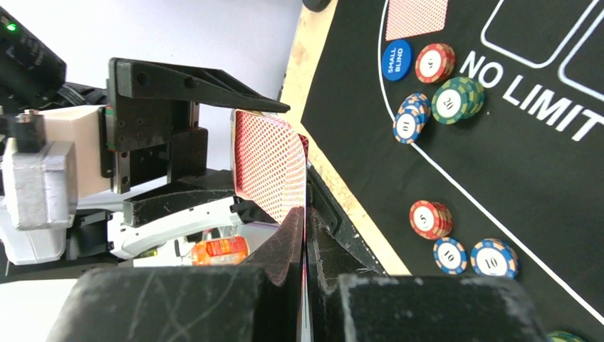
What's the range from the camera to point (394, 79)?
38 cm

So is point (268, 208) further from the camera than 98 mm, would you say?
yes

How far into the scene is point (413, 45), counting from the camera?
36 cm

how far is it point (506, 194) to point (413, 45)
20 cm

